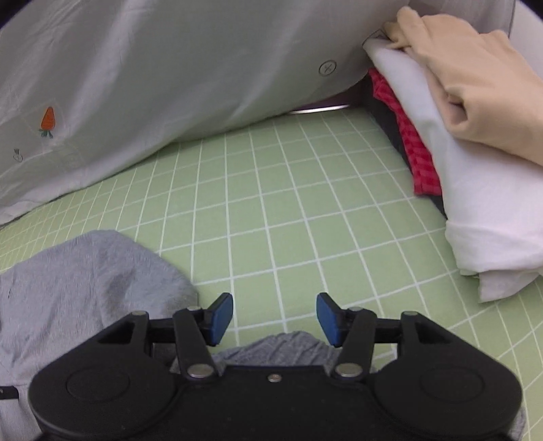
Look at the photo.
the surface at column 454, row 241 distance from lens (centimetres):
16.5
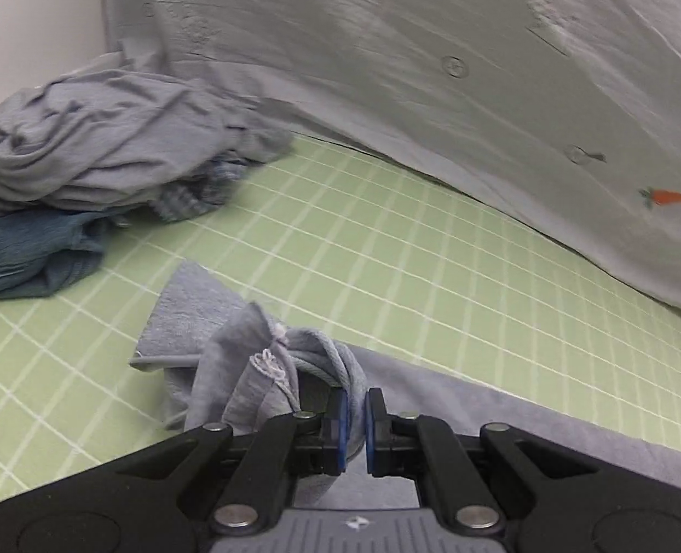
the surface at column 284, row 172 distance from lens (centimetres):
43.3
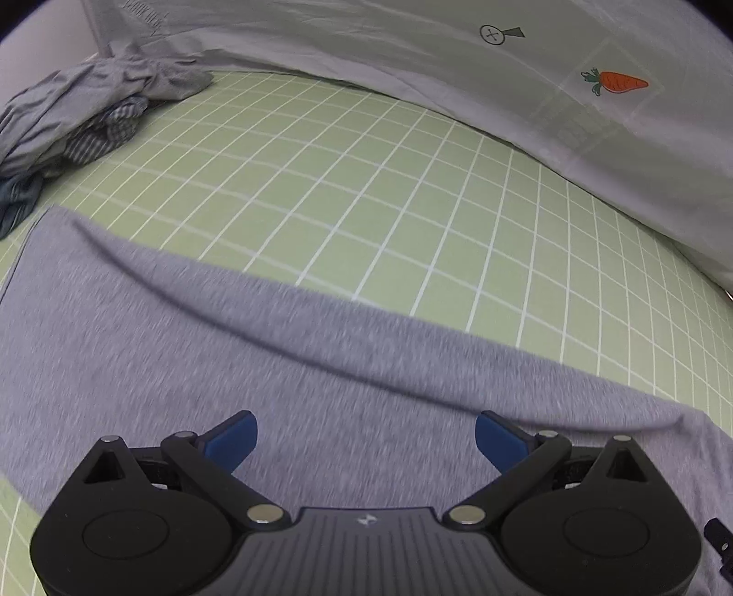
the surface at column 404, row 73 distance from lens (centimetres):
32.8
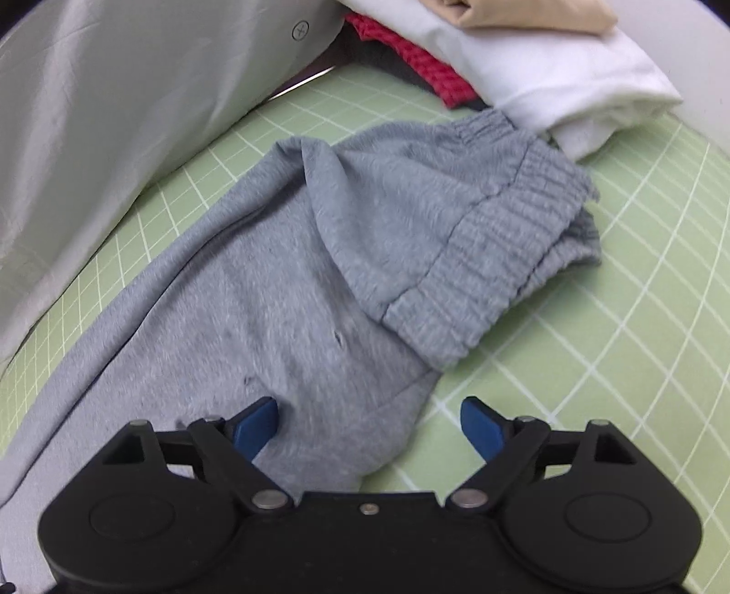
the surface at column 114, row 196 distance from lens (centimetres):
28.3
